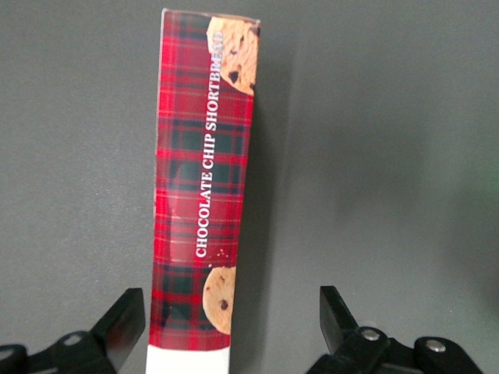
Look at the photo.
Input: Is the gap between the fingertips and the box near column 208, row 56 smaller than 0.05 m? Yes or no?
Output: no
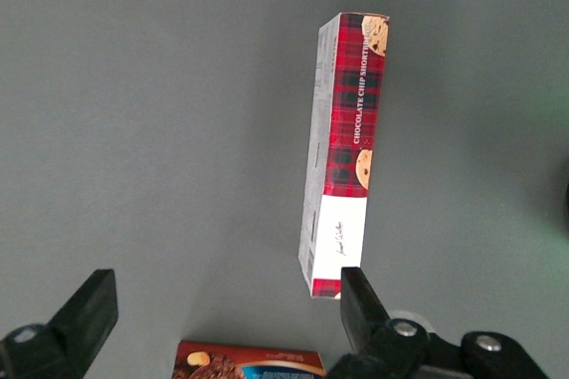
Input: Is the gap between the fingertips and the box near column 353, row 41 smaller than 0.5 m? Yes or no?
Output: yes
